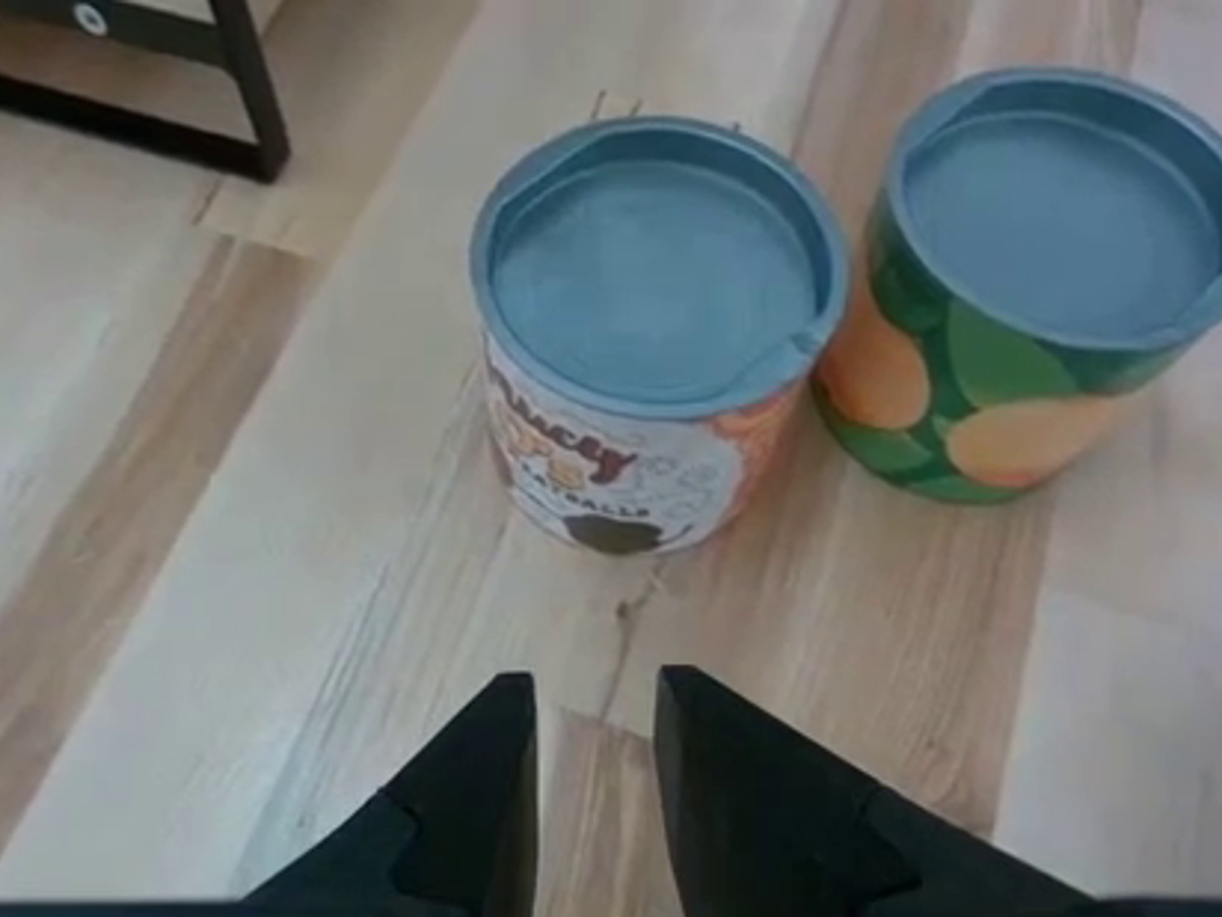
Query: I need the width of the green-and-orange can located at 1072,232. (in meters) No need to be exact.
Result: Something like 0.06 m.
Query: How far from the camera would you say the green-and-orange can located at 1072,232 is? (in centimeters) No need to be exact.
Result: 17 cm from the camera.
